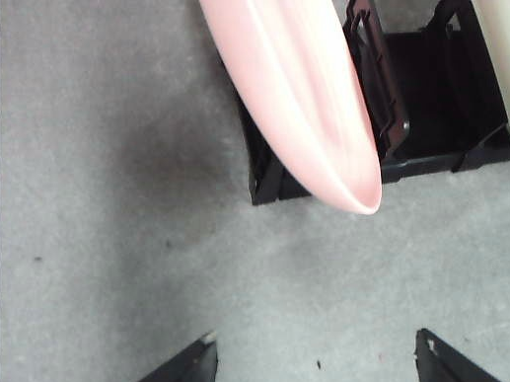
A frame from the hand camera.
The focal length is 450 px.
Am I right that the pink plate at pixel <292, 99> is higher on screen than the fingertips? yes
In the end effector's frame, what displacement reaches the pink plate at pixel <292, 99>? 0.010 m left / 0.061 m up / 0.065 m forward
